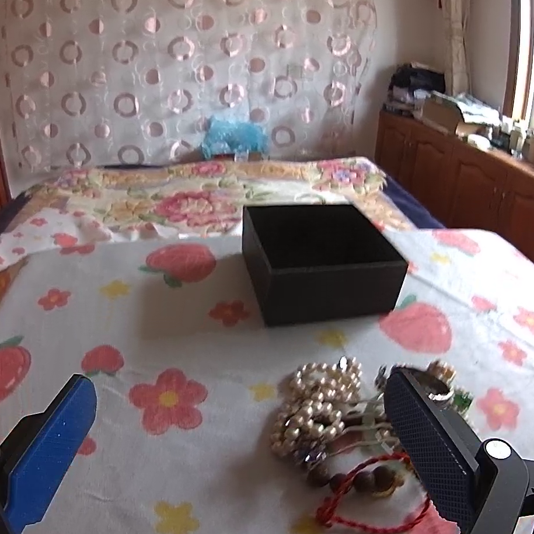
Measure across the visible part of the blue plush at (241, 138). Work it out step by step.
Physical size ≈ 37.5 cm
Endpoints: (203, 138), (267, 138)
Size in pixels = 267 - 203 = 64 px
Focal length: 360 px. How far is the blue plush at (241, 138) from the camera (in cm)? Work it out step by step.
Depth = focal length · physical size / size in pixels = 360 · 37.5 / 64 = 210.9 cm
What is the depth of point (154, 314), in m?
0.311
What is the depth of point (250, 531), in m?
0.161
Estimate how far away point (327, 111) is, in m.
1.999
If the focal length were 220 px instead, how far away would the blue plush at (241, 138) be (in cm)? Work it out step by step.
Depth = focal length · physical size / size in pixels = 220 · 37.5 / 64 = 128.9 cm
